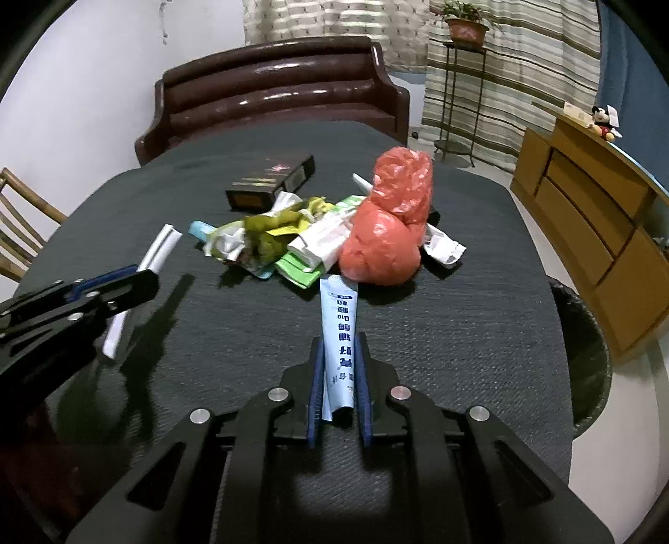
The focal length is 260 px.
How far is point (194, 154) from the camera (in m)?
0.410
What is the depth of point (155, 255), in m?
0.134
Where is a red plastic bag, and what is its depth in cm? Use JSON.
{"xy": [379, 252], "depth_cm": 13.7}
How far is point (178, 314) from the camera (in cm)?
14.9
